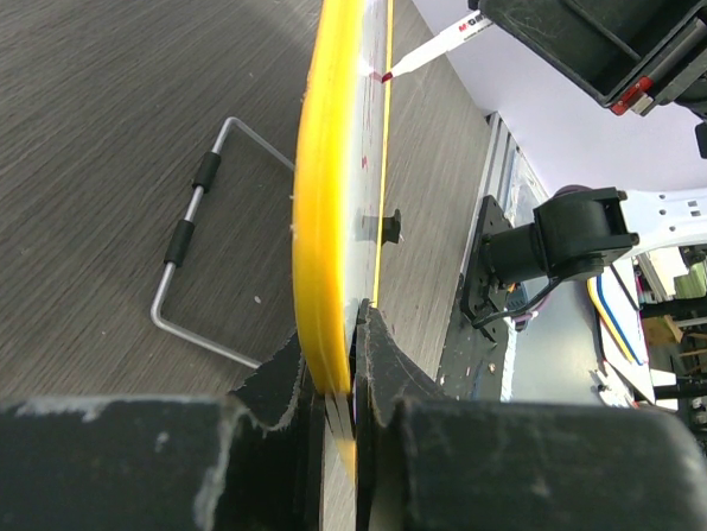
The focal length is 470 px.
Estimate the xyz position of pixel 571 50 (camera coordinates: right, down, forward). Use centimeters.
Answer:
(10.5, -10.4, 22.4)

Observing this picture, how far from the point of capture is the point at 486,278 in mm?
530

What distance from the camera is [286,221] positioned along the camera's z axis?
0.329 metres

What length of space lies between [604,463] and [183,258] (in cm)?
25.3

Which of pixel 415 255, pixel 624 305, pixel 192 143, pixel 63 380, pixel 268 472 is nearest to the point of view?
pixel 268 472

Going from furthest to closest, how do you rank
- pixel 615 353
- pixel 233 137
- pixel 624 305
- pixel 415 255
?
pixel 624 305
pixel 615 353
pixel 415 255
pixel 233 137

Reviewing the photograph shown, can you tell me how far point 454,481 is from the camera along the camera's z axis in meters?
0.031

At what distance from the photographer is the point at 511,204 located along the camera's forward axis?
67.4 cm

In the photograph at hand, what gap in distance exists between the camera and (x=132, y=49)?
0.270m

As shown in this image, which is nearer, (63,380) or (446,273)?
(63,380)

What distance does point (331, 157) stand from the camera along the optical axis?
0.067 m

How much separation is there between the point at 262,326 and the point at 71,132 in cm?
14.8

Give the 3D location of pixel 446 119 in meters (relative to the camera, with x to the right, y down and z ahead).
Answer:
(0.118, -0.186, 0.592)

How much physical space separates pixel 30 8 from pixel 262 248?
176mm

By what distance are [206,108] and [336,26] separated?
259 mm

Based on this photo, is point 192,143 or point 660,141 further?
point 660,141

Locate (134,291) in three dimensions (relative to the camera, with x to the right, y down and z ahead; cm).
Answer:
(-11.2, 1.3, 23.5)

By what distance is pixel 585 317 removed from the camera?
80.8 centimetres

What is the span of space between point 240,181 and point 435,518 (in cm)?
29.6

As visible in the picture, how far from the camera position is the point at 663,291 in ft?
4.575

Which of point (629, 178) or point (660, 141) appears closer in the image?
point (660, 141)

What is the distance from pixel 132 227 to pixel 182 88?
103 millimetres

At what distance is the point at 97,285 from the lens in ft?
0.728
